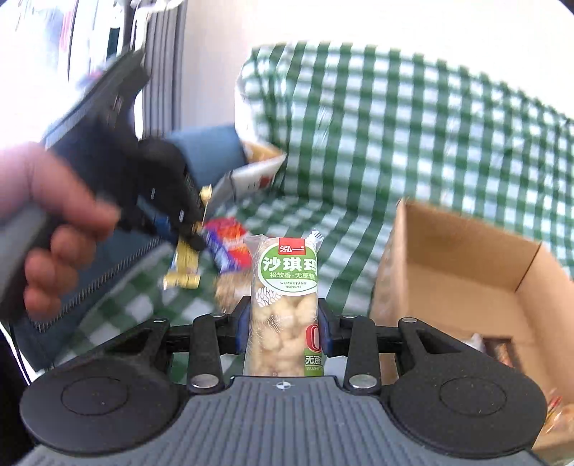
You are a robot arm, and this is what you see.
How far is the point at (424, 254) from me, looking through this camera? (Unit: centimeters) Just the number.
39.6
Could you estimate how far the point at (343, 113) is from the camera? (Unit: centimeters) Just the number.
55.2
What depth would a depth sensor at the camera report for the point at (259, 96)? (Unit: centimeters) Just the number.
57.4
